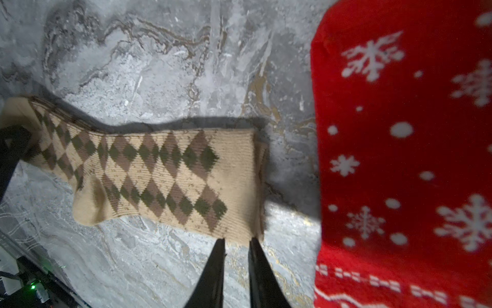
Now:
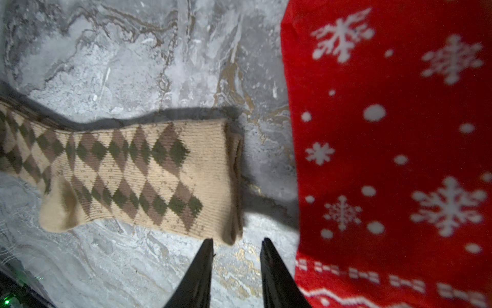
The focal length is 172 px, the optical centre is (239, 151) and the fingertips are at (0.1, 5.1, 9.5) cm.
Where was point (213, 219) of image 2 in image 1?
[237, 222]
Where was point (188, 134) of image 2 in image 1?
[218, 141]
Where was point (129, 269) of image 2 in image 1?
[150, 264]
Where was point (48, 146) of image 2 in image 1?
[82, 146]
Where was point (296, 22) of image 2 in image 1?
[327, 42]
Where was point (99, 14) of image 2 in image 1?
[135, 27]
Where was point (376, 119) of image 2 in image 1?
[402, 136]
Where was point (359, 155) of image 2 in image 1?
[384, 169]
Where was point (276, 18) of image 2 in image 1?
[306, 36]
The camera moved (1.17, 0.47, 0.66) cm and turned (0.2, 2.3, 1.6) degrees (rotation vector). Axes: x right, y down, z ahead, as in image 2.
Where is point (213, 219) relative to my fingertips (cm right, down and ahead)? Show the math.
Match in image 1: (237, 222)
Lens distortion: small
With the camera's turn undone = (237, 222) rotated by (-0.2, -2.3, -1.6) degrees = (232, 223)
Shift in x = 232 - 213 = 19 px
Pixels from centre = 232 - 239 = -7 px
Depth = (focal length * move right - pixels from centre * move ahead) / shift = (172 * 1.17 - (-7) * 0.66) / 19 = (201.24 - (-4.62)) / 19 = 205.86 / 19 = 10.8 cm
Right of the camera: about -1.6 cm
Down from the camera: about 4.0 cm
Offset = (right, down, depth) - fingertips = (-1.6, 4.0, 10.8) - (0.1, 5.1, 9.5) = (-1.7, -1.1, 1.3) cm
Between the fingers? no
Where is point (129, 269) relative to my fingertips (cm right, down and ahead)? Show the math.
Match in image 1: (150, 264)
Lens distortion: small
With the camera's turn undone = (150, 264) rotated by (-0.2, -2.3, -1.6) degrees = (144, 270)
Shift in x = 144 - 129 = 15 px
Pixels from centre = 144 - 239 = -95 px
Depth = (focal length * move right - pixels from centre * move ahead) / shift = (172 * 1.17 - (-95) * 0.66) / 15 = (201.24 - (-62.7)) / 15 = 263.94 / 15 = 17.6 cm
Right of the camera: about -11.2 cm
Down from the camera: about 11.3 cm
Offset = (right, down, depth) - fingertips = (-11.2, 11.3, 17.6) - (0.1, 5.1, 9.5) = (-11.3, 6.2, 8.1) cm
Between the fingers? no
